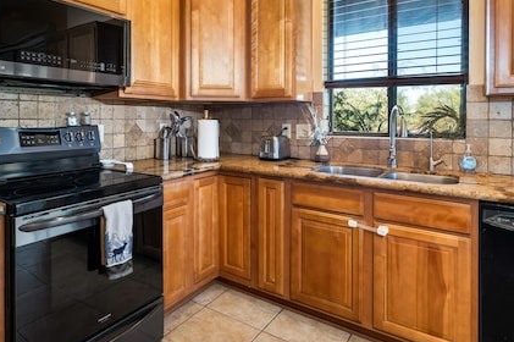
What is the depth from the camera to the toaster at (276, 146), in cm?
259.8
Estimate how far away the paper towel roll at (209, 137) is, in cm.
258.0
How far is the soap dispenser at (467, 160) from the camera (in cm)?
204.9
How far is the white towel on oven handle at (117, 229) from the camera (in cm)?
160.2
